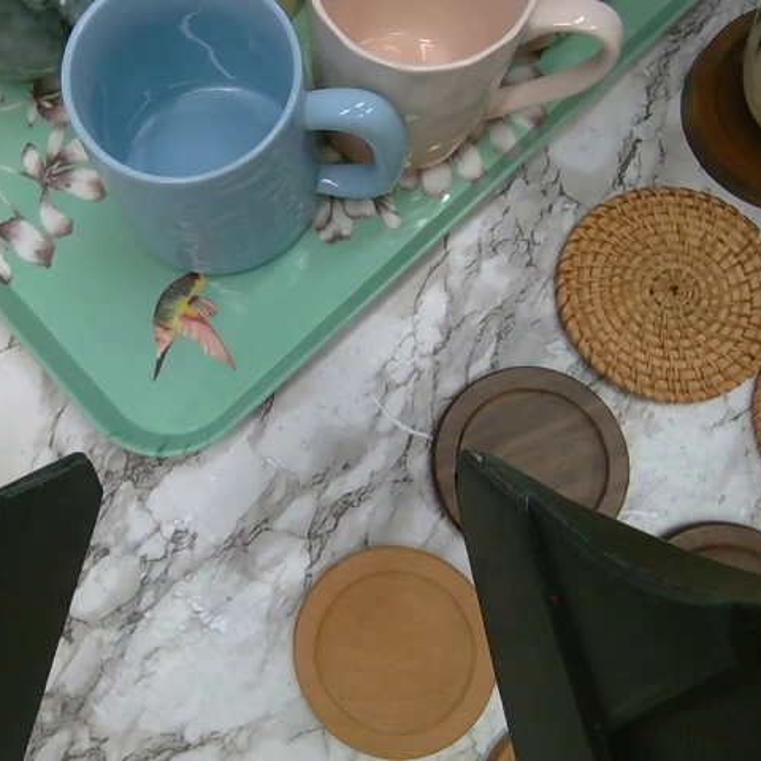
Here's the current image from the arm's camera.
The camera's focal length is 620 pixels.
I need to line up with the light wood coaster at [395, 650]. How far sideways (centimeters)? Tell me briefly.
Probably 4.7 centimeters to the right.
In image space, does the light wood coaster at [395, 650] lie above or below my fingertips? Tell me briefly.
In the photo, the light wood coaster at [395, 650] is below the fingertips.
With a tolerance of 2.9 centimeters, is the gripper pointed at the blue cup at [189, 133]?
no
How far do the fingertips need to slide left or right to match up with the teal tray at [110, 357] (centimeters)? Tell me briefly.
Just about 8.6 centimeters to the left.
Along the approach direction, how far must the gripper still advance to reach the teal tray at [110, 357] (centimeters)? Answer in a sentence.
The teal tray at [110, 357] is 12.4 centimeters ahead.
